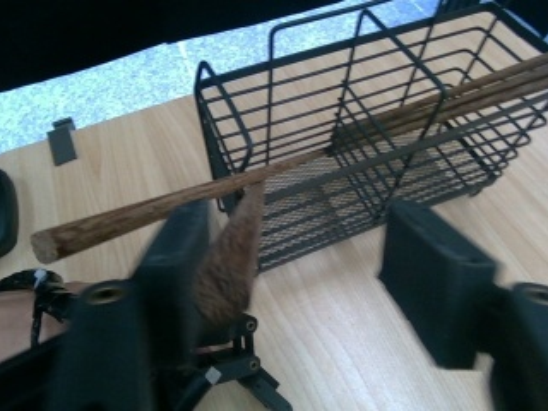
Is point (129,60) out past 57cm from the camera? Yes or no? yes
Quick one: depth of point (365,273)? Point (365,273) is at a depth of 28.1cm.
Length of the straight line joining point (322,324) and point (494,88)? As the crow flies, point (322,324) to point (494,88) is 18.4cm.
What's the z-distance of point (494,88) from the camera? The range from the camera to point (494,88) is 22.0cm.
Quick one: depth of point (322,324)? Along the camera's viewing axis, point (322,324) is 26.1cm out.
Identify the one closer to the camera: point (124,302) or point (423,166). In this photo, of point (124,302) and point (423,166), the one closer to the camera is point (124,302).
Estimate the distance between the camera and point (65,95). By my estimate, point (65,95) is 127.5cm from the camera.
